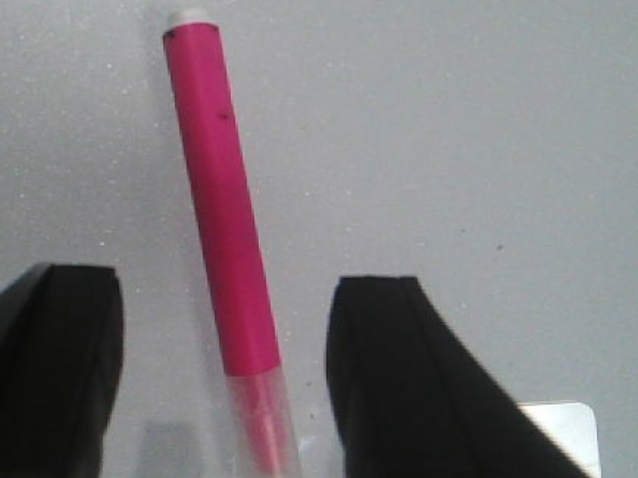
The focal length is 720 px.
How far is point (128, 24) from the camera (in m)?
0.20
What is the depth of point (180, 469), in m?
0.19
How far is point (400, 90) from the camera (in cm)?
20.7
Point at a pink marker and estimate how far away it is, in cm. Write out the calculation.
Location: (191, 41)
Opposite edges: (207, 273), (262, 263)
Size in the image = √((262 - 207)² + (273 - 263)²) = 56 px
Actual size ≈ 1.5 cm
Distance = focal length × actual size / size in the image = 720 × 1.5 / 56 = 19.3 cm
